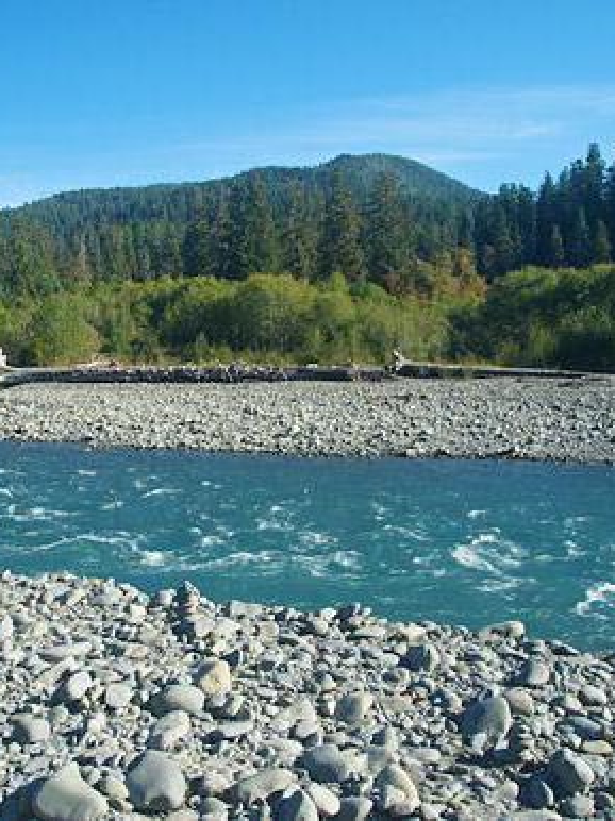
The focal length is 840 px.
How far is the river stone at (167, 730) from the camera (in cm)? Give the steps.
Edge pixels: (186, 712), (153, 747)
Physical size ~ 30.9 cm
Size in pixels = sqrt((186 - 153)**2 + (747 - 712)**2) = 48 px
Depth = focal length * physical size / size in pixels = 840 * 30.9 / 48 = 540.8 cm
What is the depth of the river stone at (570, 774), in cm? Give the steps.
Edge pixels: (545, 774), (595, 774)
Physical size ~ 28.3 cm
Size in pixels = 595 - 545 = 50 px
Depth = focal length * physical size / size in pixels = 840 * 28.3 / 50 = 475.4 cm
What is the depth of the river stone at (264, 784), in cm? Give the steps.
Edge pixels: (233, 798), (293, 772)
Physical size ~ 36.7 cm
Size in pixels = sqrt((293 - 233)**2 + (798 - 772)**2) = 65 px
Depth = focal length * physical size / size in pixels = 840 * 36.7 / 65 = 474.3 cm
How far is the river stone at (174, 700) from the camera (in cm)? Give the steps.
Edge pixels: (150, 700), (205, 700)
Physical size ~ 37.9 cm
Size in pixels = 205 - 150 = 55 px
Depth = focal length * physical size / size in pixels = 840 * 37.9 / 55 = 578.8 cm
